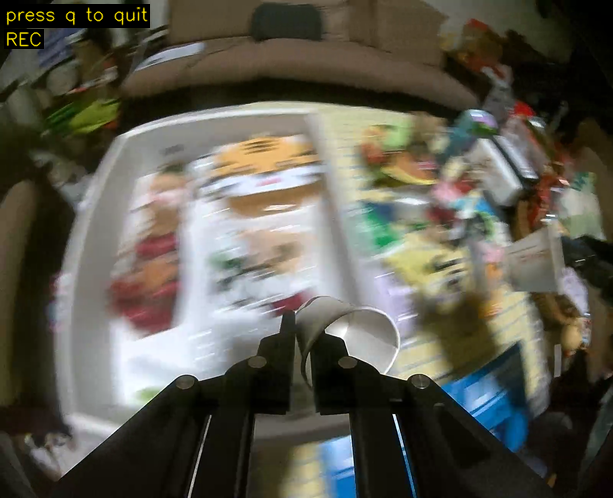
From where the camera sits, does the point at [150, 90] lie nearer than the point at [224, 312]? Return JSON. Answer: {"answer": false}
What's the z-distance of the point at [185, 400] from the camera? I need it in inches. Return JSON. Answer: {"answer_in": 2.4}
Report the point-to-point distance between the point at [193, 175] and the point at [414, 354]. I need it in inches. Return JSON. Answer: {"answer_in": 16.2}
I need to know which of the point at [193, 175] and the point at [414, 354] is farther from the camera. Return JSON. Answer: {"answer": "point at [193, 175]"}
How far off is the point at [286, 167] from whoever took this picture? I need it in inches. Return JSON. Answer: {"answer_in": 12.2}
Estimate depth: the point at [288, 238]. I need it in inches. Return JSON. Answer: {"answer_in": 12.5}
